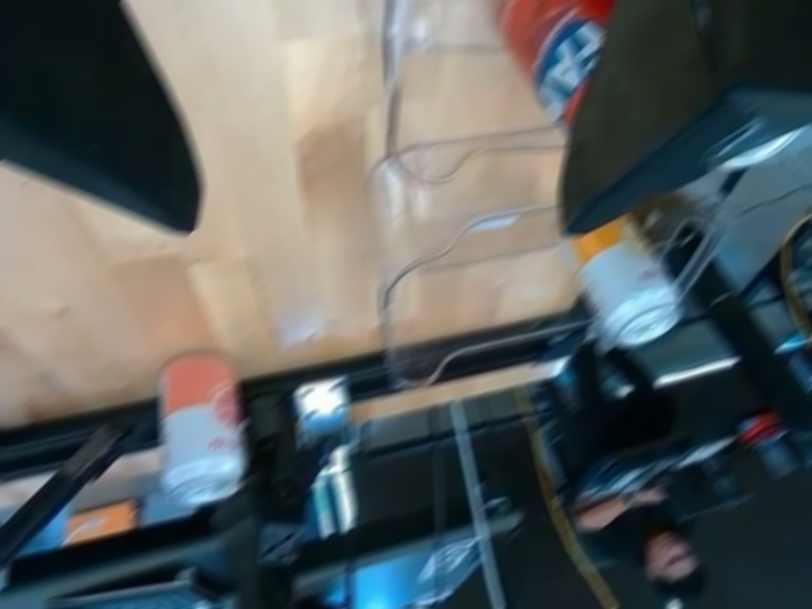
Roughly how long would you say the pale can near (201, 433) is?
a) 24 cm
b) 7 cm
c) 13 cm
c) 13 cm
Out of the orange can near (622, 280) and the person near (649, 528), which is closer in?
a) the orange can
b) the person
a) the orange can
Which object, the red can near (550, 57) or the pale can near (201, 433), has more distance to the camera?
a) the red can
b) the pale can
b) the pale can
